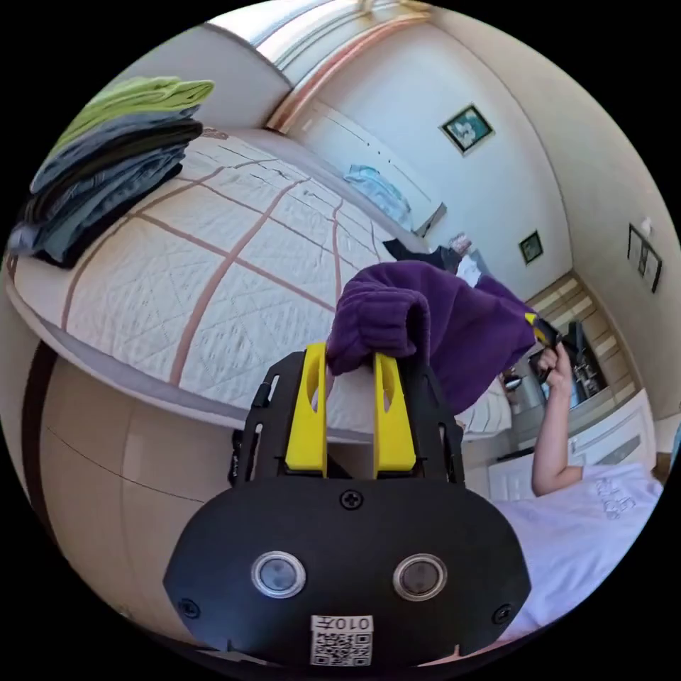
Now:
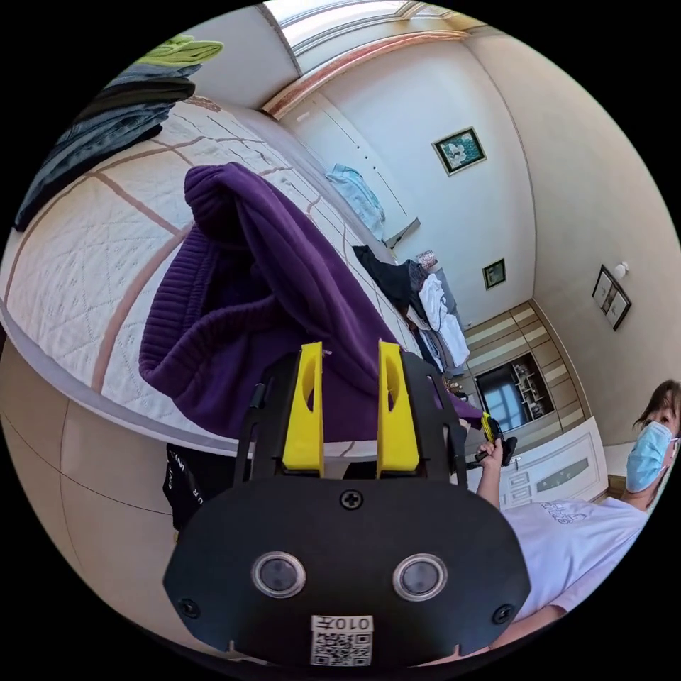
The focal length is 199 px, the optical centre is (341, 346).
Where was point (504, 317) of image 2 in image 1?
[548, 292]
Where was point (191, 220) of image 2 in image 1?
[236, 243]
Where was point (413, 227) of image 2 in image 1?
[440, 212]
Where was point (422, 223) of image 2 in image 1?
[448, 207]
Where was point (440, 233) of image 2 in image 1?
[468, 213]
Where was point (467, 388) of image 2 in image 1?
[521, 370]
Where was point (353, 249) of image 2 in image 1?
[384, 244]
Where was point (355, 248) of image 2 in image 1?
[385, 243]
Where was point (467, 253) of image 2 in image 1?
[499, 230]
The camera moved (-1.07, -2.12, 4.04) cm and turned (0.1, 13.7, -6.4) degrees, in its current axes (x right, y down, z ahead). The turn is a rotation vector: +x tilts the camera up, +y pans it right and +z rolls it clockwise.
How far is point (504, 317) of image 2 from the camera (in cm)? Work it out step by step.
In image 1: (548, 292)
Lens distortion: too large to triangulate
Depth ~ 354.2 cm
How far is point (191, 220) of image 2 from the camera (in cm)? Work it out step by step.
In image 1: (236, 243)
Lens distortion: too large to triangulate
Depth ~ 18.5 cm
